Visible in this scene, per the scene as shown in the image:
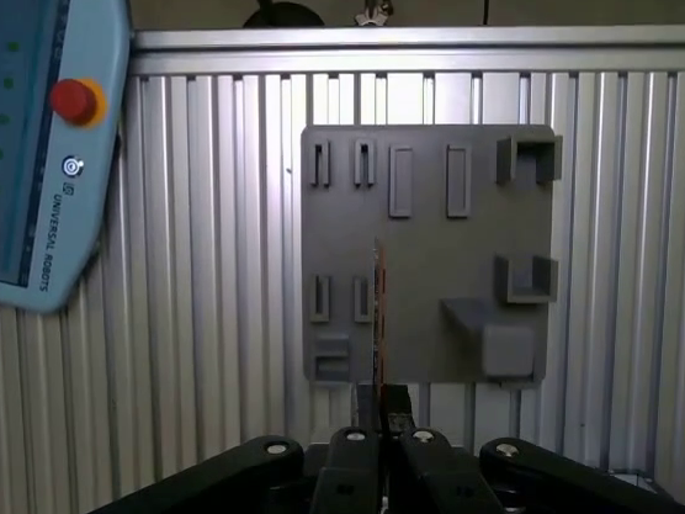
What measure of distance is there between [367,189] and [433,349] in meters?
0.146

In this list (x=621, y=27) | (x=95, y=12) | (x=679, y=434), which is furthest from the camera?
(x=679, y=434)

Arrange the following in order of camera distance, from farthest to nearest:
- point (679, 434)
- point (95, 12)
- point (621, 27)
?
point (679, 434) → point (621, 27) → point (95, 12)

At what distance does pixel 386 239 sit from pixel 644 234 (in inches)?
8.58

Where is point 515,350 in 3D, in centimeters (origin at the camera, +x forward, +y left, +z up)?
(27.2, -9.7, -5.2)

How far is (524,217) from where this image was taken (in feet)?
1.317

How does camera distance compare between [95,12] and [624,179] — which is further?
[624,179]

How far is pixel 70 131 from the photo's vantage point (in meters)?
0.370

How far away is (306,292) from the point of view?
1.332ft

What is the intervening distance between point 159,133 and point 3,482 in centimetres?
35.1

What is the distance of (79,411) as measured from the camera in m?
0.433

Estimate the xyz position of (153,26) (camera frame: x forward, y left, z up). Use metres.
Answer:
(1.218, 0.480, 0.584)

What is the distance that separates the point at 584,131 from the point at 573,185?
0.148 ft

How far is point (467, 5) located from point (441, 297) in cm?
103.1

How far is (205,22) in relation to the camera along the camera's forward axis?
121.6 centimetres

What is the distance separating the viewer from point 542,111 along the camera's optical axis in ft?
1.310

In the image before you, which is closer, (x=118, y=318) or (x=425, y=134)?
(x=425, y=134)

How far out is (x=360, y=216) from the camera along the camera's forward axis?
1.326 feet

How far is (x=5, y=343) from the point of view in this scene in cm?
43.0

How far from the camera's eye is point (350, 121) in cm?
40.5

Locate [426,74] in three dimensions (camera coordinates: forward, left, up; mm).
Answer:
(402, -70, 151)

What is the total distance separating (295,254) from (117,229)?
0.155m
